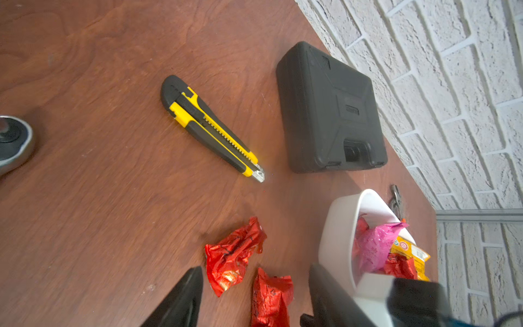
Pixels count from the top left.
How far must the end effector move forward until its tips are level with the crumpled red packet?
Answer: 7.9 cm
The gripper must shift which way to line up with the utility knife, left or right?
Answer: left
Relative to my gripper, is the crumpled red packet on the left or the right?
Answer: left
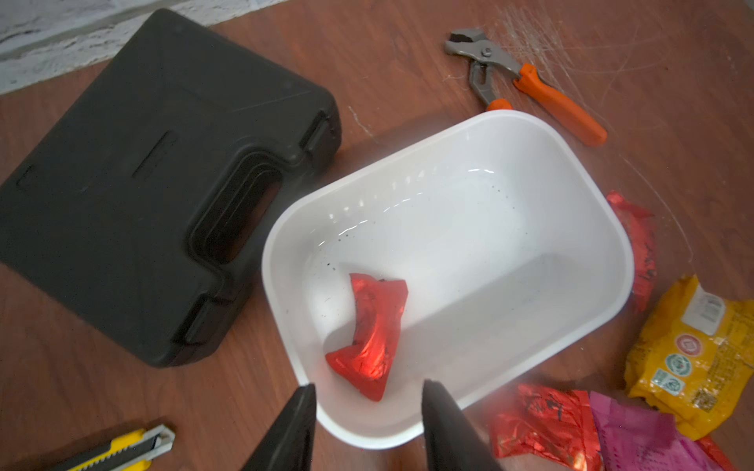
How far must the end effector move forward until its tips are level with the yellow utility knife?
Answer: 5.4 cm
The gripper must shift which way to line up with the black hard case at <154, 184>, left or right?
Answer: left
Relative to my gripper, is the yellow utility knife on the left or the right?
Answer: left
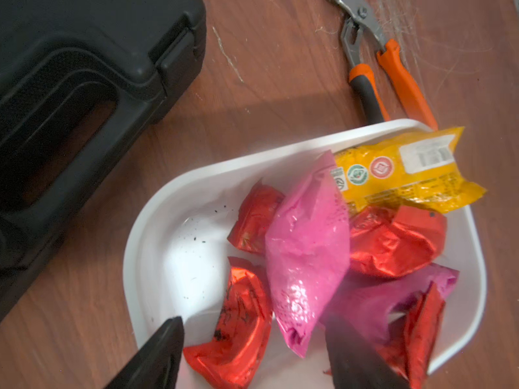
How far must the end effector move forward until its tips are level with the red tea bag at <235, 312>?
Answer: 4.2 cm
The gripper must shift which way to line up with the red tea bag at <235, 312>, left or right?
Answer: left
